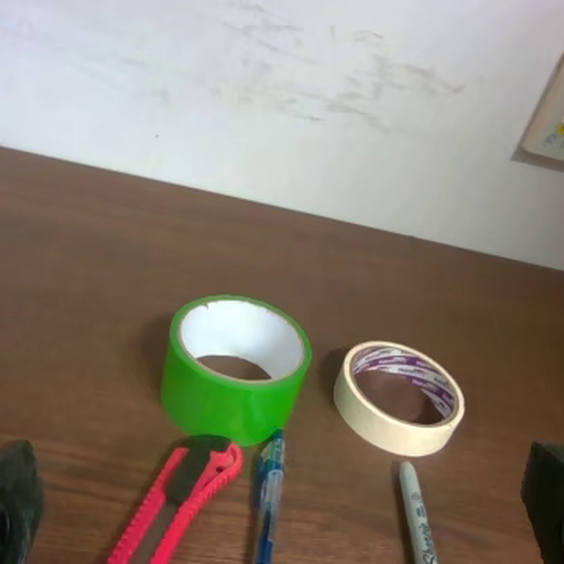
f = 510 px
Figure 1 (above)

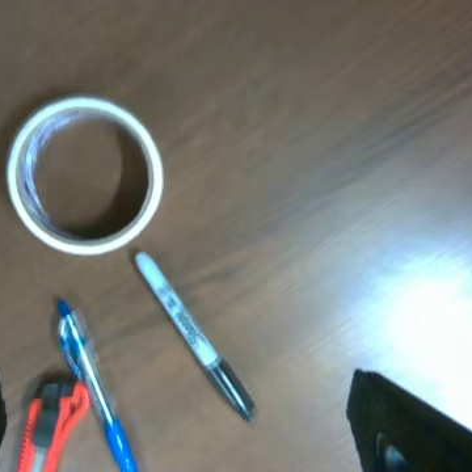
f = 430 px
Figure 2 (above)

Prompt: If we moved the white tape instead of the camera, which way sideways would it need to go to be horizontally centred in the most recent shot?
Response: Right

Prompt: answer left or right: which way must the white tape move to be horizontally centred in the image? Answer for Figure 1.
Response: Left

